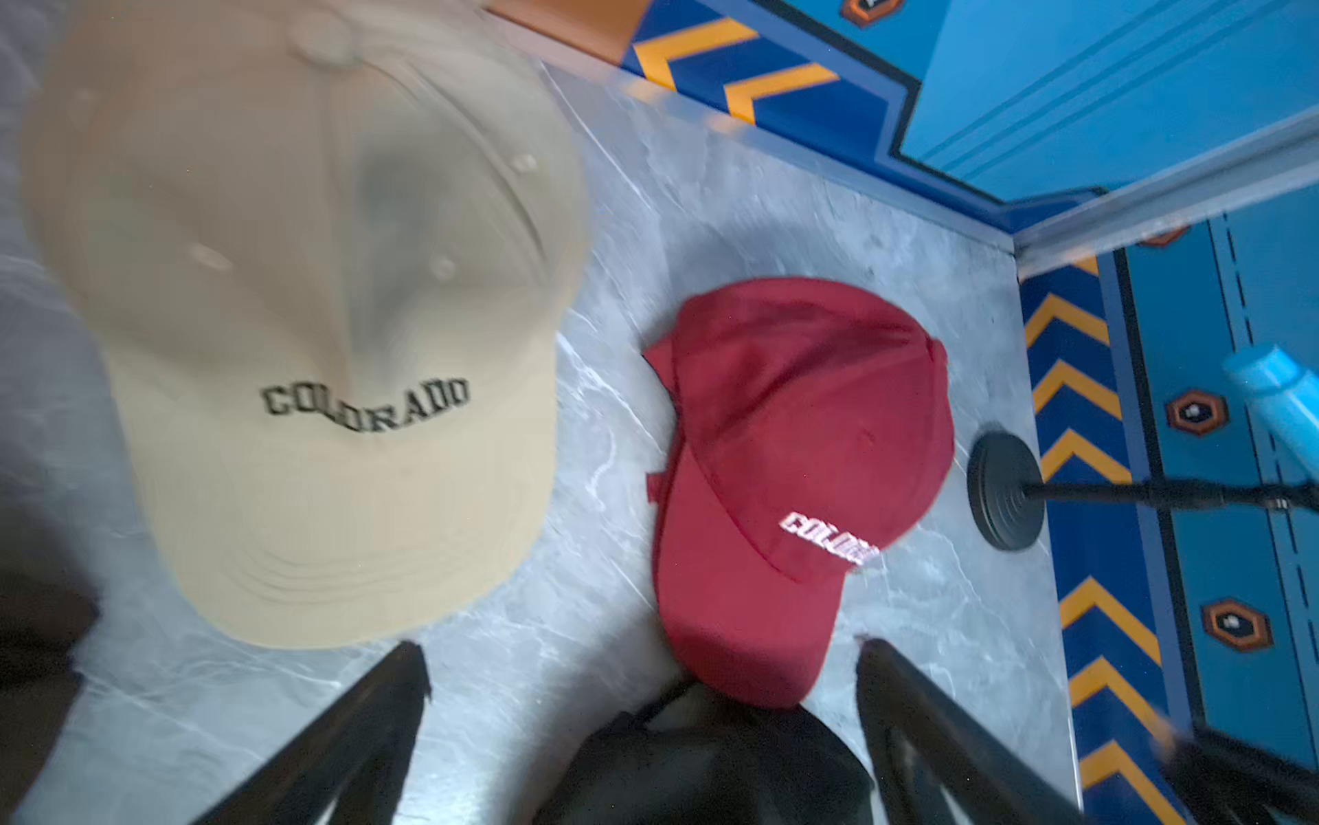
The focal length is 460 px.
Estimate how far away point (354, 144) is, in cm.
13.0
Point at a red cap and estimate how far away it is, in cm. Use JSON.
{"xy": [804, 376], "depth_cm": 24.3}
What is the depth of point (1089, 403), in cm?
56.6
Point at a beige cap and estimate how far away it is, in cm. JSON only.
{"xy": [304, 190], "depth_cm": 12.7}
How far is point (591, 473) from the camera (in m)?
0.290
